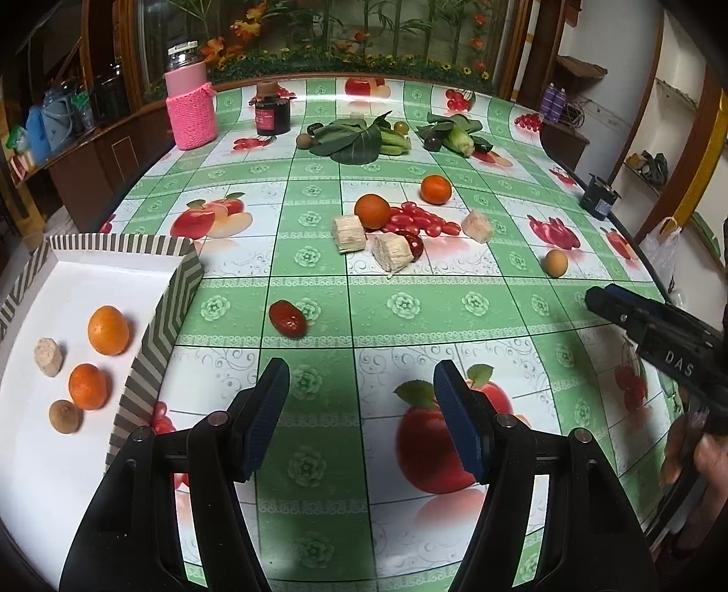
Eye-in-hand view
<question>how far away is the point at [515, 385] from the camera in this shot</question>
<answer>The camera is 6.3 in from the point at [515, 385].</answer>
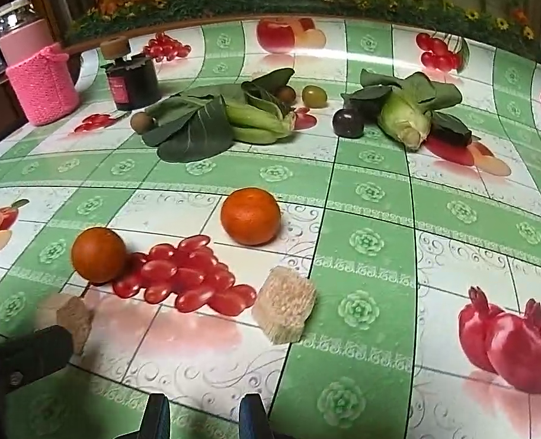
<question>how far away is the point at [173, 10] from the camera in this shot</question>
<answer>The camera is 43.0 in from the point at [173, 10].</answer>
